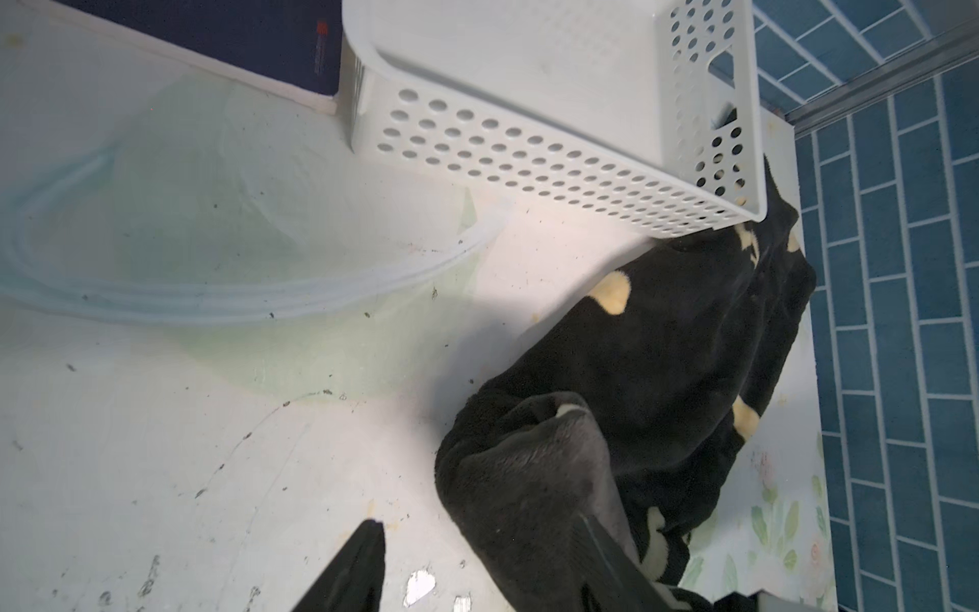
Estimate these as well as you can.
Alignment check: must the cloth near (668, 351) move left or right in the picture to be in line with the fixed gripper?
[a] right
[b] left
b
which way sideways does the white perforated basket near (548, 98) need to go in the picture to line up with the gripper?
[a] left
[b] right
a
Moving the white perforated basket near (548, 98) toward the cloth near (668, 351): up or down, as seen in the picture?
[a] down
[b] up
a
